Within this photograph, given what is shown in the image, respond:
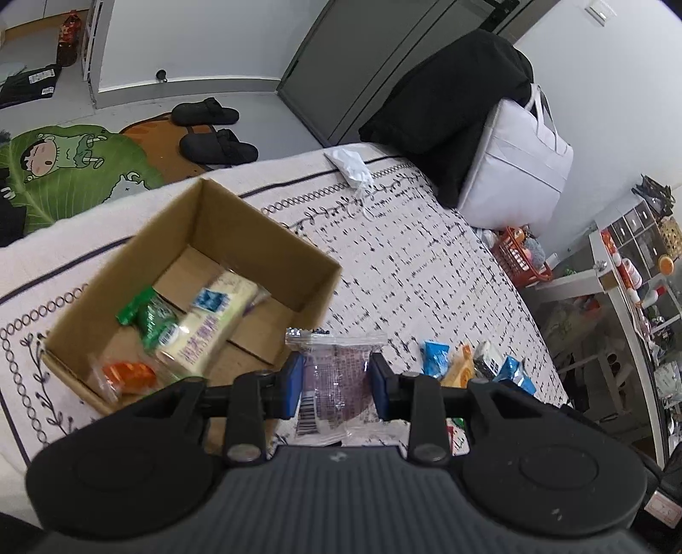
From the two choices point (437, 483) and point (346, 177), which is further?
point (346, 177)

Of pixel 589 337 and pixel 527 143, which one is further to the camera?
pixel 589 337

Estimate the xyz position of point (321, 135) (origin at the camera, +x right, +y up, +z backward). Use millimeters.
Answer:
(-72, 689, -1359)

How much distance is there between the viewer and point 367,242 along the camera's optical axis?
0.449m

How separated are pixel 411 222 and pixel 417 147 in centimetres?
16.7

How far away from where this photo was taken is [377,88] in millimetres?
1095

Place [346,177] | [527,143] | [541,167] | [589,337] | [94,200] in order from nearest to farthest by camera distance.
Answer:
[346,177], [527,143], [541,167], [94,200], [589,337]

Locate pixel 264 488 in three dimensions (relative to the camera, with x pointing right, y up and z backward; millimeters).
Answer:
(-13, -38, -49)

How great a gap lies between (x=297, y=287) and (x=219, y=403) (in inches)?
8.95

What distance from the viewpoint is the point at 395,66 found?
3.299 feet

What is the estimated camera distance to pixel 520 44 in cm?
68.0

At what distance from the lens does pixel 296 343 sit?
0.138 meters

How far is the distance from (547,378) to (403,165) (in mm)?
536

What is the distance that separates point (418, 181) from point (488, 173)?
0.147 meters

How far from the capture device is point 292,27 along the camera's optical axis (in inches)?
42.44

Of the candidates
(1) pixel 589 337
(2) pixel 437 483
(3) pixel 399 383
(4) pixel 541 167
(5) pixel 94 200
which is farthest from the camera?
(1) pixel 589 337

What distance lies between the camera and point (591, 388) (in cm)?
88.6

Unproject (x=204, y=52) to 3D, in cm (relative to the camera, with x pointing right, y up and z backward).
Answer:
(-53.9, 94.4, -95.2)

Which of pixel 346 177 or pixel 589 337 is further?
pixel 589 337

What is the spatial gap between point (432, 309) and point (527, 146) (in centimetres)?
43.6

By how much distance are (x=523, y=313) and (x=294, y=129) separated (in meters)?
1.220

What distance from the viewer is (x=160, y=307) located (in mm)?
245

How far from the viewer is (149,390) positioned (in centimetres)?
22.4
